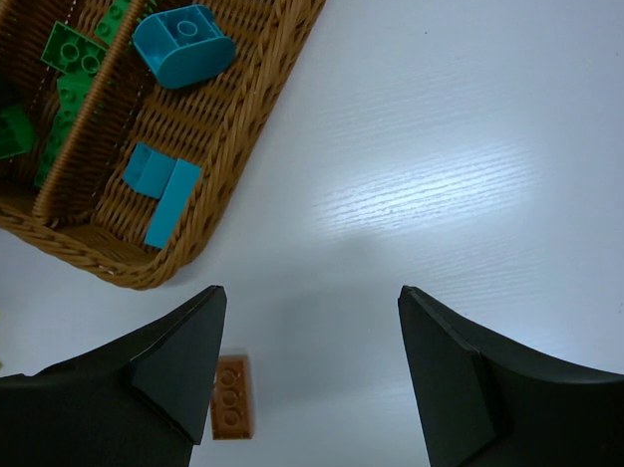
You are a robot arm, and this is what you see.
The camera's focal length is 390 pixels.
> How far away does the surface at [390, 409] sit from the point where this was shot?
30.1 centimetres or so.
> closer one? the surface at [149, 268] / the surface at [306, 383]
Going with the surface at [149, 268].
> The surface at [222, 49] to the surface at [390, 409], how far?
Best guess: 29.8 centimetres.
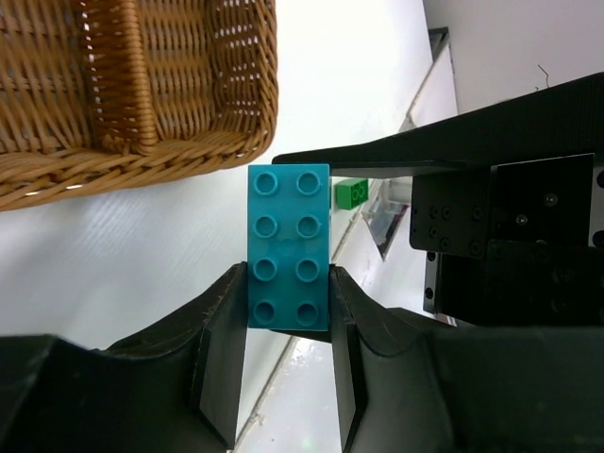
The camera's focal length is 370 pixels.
> How far away does the surface at [191, 198] sit from the point where this was shot?
29.2 centimetres or so.
> closer one? the surface at [590, 25] / the surface at [288, 373]
Going with the surface at [288, 373].
> The surface at [191, 198] to the surface at [288, 373], how far?
Best guess: 25.4 centimetres.
